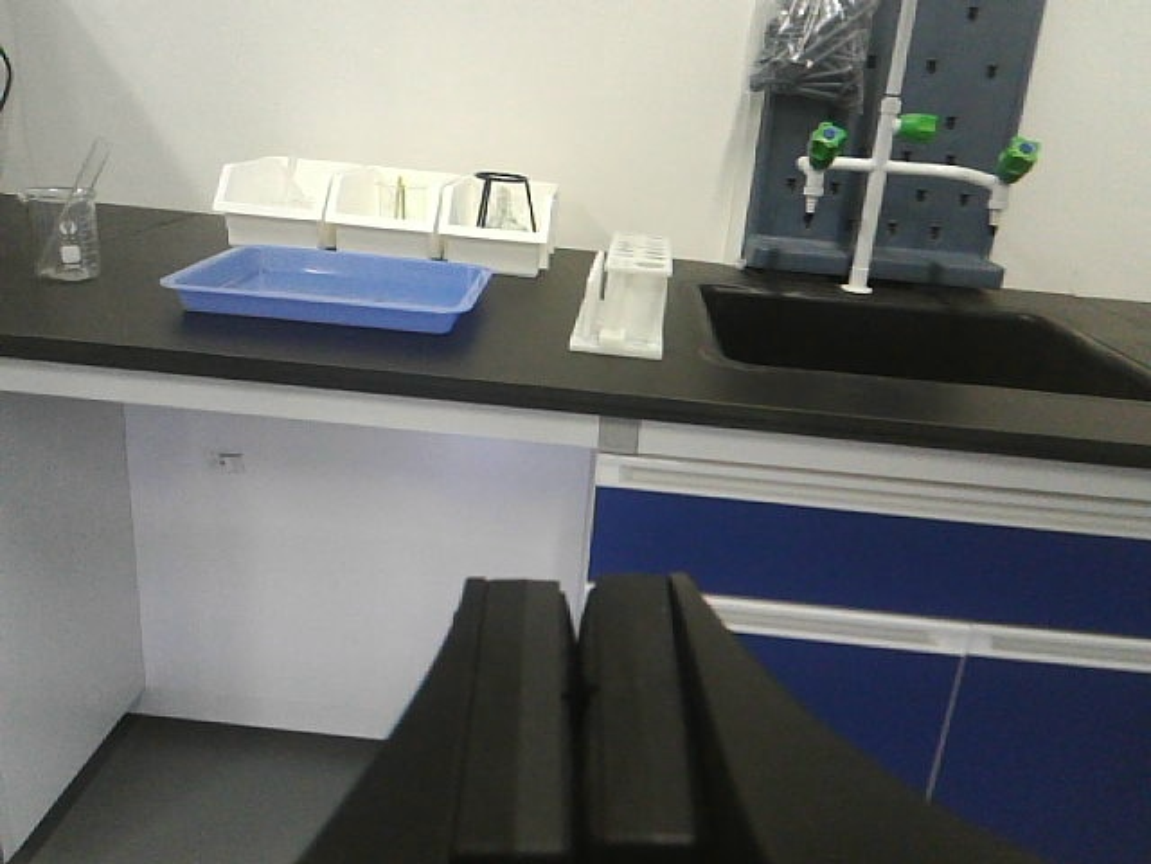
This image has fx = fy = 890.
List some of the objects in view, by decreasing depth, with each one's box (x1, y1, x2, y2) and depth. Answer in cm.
white plastic bin: [326, 166, 457, 259], 140.2 cm
white plastic bin: [214, 157, 360, 248], 136.7 cm
black sink: [701, 284, 1151, 400], 133.5 cm
clear plastic bag: [750, 0, 879, 110], 132.8 cm
white plastic bin: [439, 176, 558, 277], 126.1 cm
blue plastic tray: [160, 247, 491, 333], 111.8 cm
white lab faucet: [797, 0, 1039, 293], 111.4 cm
glass beaker: [18, 187, 101, 281], 100.4 cm
blue cabinet drawer: [935, 659, 1151, 864], 94.6 cm
blue cabinet drawer: [739, 635, 960, 794], 93.7 cm
blue cabinet drawer: [590, 488, 1151, 637], 88.5 cm

